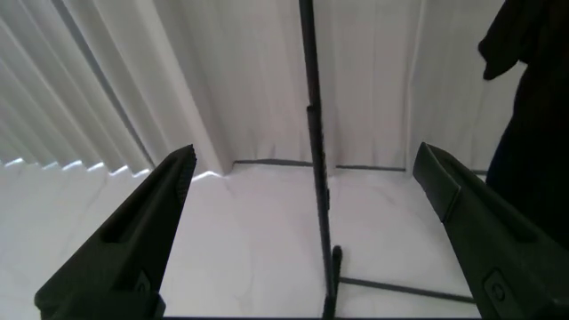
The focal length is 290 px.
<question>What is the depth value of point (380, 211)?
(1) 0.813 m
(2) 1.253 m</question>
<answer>2</answer>
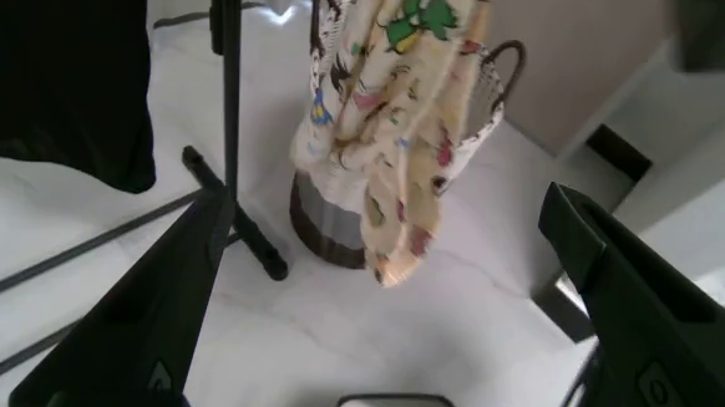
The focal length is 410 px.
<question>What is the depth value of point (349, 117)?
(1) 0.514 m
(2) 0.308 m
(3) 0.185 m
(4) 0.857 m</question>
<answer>1</answer>
